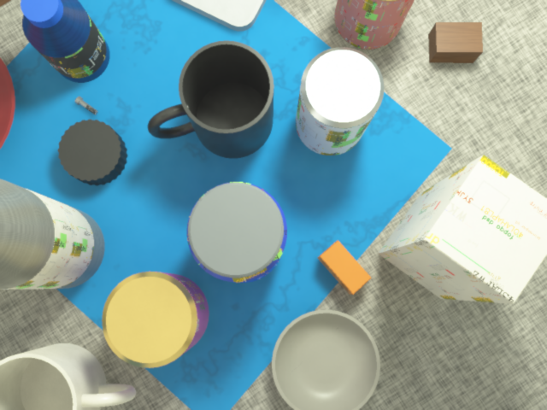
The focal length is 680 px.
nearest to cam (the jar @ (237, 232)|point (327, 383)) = The jar @ (237, 232).
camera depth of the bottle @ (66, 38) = 22.4 in.
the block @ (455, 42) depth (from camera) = 25.1 in.
